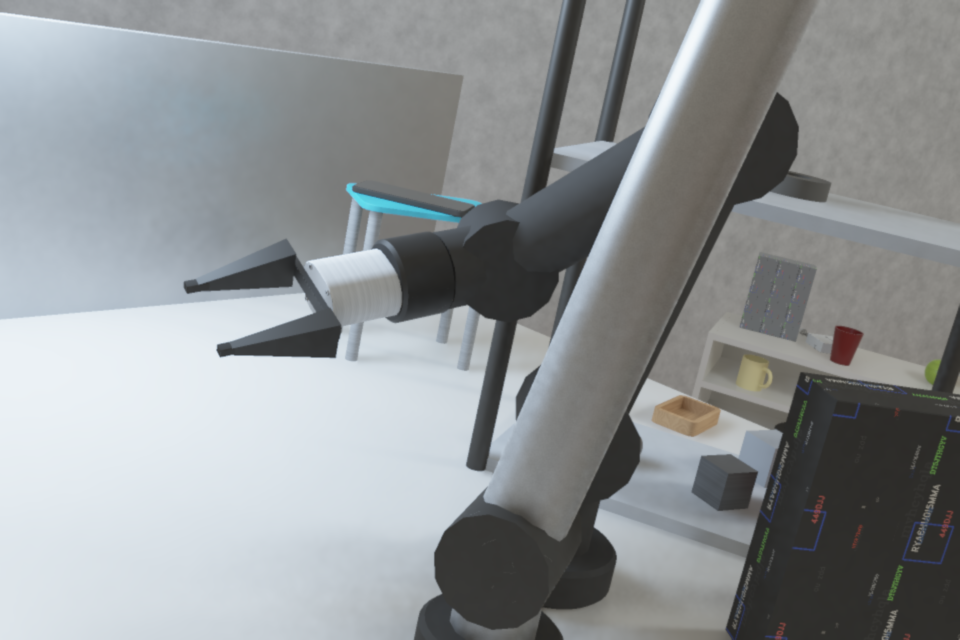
[INFO] depth order the cube near x=724, y=482 vs the tray near x=686, y=415 - farther: The tray
[INFO] lens-to-surface at x=204, y=551 distance: 861 mm
[INFO] viewer distance to the surface at x=820, y=17: 3846 mm
[INFO] depth difference (the phone near x=413, y=198 farther than the surface at x=838, y=502): 542 mm
[INFO] camera-to-surface at x=919, y=562 distance: 839 mm
[INFO] d(the tray near x=686, y=415, the cube near x=724, y=482): 317 mm
[INFO] the surface at x=55, y=153 camera depth: 1248 mm
